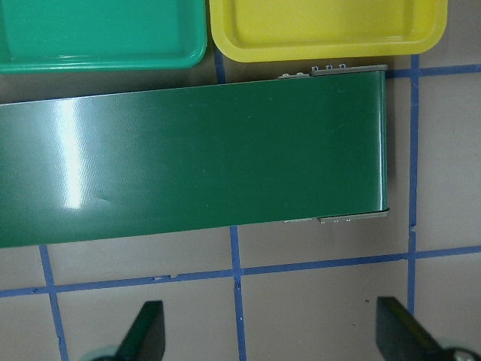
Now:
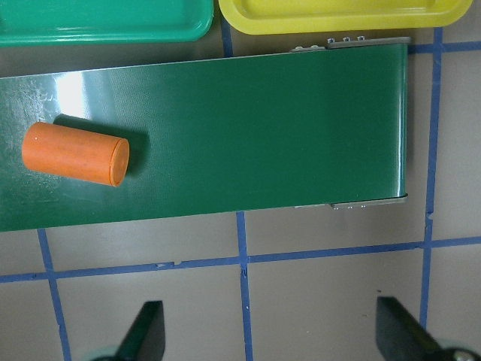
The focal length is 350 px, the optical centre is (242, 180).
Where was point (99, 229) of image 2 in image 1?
[98, 245]
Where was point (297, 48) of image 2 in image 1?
[283, 75]
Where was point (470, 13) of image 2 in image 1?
[444, 41]
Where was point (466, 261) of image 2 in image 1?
[448, 271]
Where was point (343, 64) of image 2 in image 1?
[326, 90]
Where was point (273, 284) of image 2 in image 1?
[265, 296]
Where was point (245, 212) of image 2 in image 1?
[238, 227]
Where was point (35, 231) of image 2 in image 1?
[37, 247]
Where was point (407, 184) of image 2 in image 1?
[389, 199]
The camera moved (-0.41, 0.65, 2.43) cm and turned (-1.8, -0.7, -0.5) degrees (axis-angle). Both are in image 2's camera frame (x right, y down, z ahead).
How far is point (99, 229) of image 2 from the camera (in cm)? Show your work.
In image 1: (98, 245)
Lens distortion: small
Corrected for the turn = (98, 245) rotated by (1.8, 0.7, 0.5) degrees = (103, 232)
Parallax in x = 103 - 99 = 4 px, too small to triangulate
Estimated depth ≈ 43.1 cm
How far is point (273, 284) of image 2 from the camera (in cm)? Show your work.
In image 1: (265, 296)
Lens distortion: small
Corrected for the turn = (265, 296) rotated by (1.8, 0.7, 0.5) degrees = (268, 284)
Parallax in x = 268 - 273 = -5 px, too small to triangulate
Estimated depth ≈ 45.5 cm
